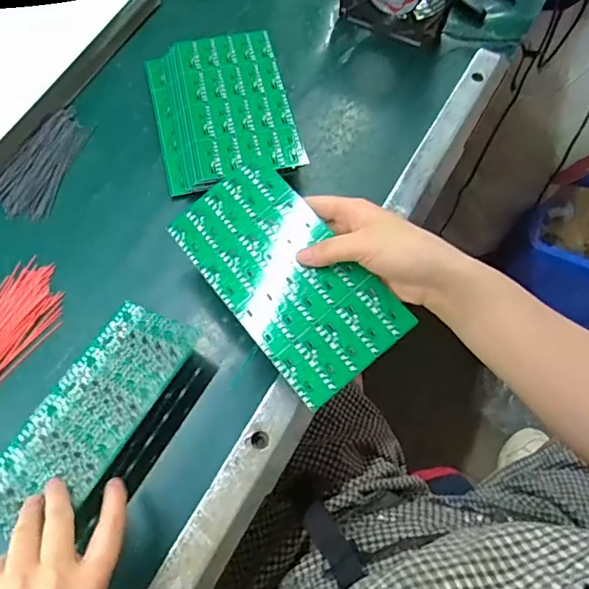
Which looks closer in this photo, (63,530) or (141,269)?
(63,530)

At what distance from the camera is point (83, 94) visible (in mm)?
541

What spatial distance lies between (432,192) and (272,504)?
33.4cm

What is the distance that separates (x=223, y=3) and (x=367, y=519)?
59.9 centimetres

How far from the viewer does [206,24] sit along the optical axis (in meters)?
0.595

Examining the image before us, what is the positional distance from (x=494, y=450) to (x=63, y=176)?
955mm

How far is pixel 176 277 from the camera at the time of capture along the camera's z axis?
18.51 inches

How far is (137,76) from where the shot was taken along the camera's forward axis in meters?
0.551

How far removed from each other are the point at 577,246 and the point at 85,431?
1.270 metres

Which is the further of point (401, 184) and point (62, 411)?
point (401, 184)

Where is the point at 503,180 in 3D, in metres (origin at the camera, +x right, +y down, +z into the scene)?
(0.401, -0.221, 1.020)

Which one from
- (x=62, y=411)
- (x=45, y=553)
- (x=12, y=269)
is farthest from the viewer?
(x=12, y=269)

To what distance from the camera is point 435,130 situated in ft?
1.732

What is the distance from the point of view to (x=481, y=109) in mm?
540

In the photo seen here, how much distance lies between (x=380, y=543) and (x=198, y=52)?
51.1 centimetres

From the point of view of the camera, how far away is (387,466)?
585 mm

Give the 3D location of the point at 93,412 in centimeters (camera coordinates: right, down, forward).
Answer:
(-15.6, 9.1, 39.8)

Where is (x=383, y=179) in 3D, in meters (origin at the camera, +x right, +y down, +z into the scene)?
(0.087, -0.113, 0.510)

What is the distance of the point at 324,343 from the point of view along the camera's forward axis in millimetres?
389

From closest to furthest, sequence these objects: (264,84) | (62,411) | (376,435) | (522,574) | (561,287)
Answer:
(522,574)
(62,411)
(264,84)
(376,435)
(561,287)

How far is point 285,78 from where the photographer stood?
1.870 feet

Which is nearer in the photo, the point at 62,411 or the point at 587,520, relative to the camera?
the point at 62,411

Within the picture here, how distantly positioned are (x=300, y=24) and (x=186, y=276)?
1.134 feet
